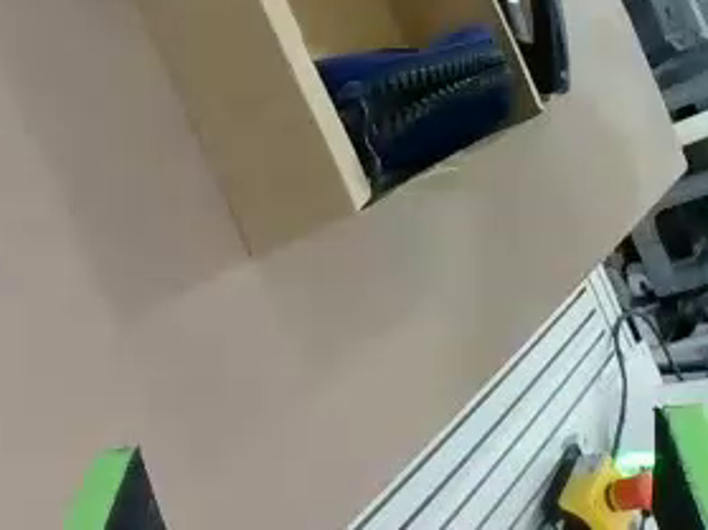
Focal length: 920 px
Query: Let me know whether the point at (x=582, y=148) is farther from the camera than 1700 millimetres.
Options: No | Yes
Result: No
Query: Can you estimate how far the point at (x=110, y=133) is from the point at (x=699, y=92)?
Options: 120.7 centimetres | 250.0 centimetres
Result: 250.0 centimetres
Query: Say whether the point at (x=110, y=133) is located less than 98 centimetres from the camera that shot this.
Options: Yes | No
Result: Yes
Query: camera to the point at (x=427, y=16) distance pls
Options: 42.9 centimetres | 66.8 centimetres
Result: 66.8 centimetres
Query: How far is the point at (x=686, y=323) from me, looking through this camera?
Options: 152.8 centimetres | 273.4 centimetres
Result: 273.4 centimetres
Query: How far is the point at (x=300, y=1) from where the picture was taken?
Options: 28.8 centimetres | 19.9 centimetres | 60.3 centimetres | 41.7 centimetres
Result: 60.3 centimetres
